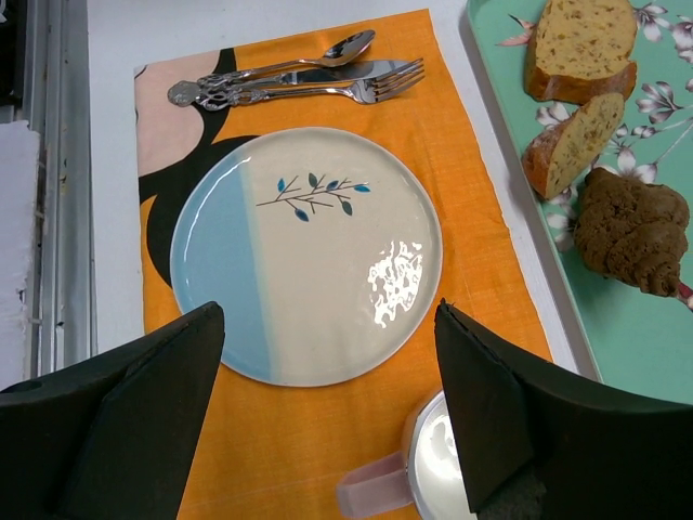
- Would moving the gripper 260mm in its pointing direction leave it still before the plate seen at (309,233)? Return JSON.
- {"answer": false}
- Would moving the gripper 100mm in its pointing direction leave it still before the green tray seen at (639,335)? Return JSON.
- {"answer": false}
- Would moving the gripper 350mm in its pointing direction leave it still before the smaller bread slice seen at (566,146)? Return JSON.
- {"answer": false}
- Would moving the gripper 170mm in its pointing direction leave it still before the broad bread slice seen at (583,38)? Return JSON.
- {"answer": true}
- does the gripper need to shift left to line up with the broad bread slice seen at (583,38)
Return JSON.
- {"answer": false}
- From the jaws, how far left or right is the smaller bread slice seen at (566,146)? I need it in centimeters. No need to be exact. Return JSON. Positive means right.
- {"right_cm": 16}
